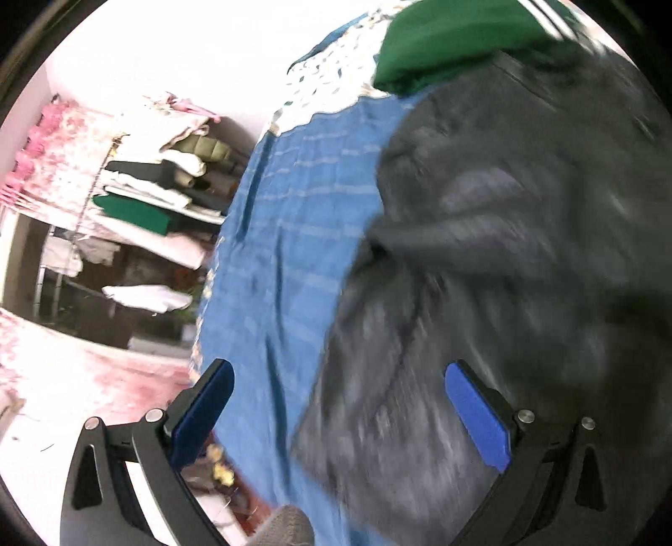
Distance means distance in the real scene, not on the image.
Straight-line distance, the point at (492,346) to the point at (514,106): 8 in.
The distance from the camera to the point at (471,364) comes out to 5 in.
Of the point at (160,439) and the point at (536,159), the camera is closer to the point at (160,439).
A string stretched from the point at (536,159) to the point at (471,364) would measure 6 in.
